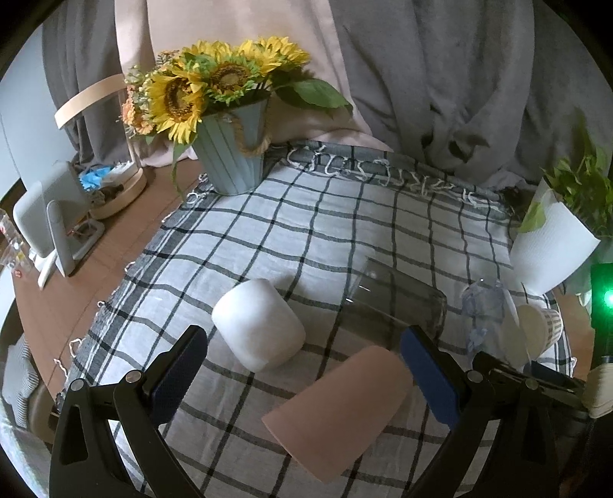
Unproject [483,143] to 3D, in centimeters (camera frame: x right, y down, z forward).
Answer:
(28.8, -18.7, 25.9)

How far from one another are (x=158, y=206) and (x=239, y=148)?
22.2 centimetres

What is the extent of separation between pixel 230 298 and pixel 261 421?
0.386ft

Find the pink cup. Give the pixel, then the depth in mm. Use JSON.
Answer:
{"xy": [337, 410], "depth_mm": 131}

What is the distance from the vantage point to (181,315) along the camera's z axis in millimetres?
245

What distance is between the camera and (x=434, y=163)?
367 millimetres

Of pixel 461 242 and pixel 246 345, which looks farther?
pixel 461 242

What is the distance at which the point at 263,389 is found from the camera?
0.196 meters

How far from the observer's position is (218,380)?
0.199 m

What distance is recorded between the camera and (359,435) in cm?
12.4

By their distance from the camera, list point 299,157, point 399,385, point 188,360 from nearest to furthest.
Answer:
point 188,360, point 399,385, point 299,157

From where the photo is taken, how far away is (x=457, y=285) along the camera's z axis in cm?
26.3

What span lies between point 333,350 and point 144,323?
22.7cm

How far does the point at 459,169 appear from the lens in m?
0.344

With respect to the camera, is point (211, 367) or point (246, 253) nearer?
point (211, 367)

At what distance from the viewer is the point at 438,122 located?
29.8cm

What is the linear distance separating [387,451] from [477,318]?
190 mm

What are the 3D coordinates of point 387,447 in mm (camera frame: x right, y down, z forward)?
(76, 170, 152)
